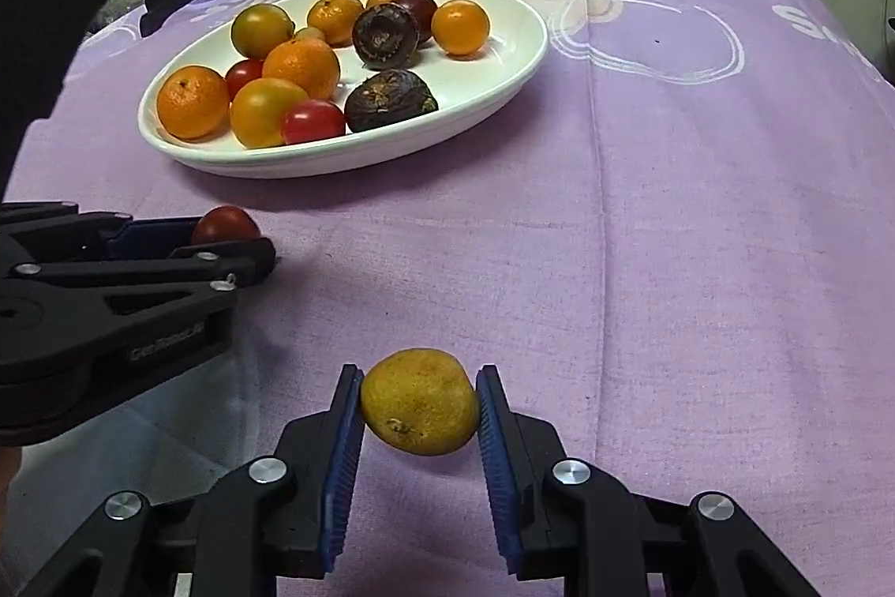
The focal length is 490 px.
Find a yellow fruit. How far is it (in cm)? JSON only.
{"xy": [420, 402], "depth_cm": 10.4}
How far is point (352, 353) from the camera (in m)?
0.167
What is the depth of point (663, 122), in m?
0.227
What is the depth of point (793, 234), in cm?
16.8
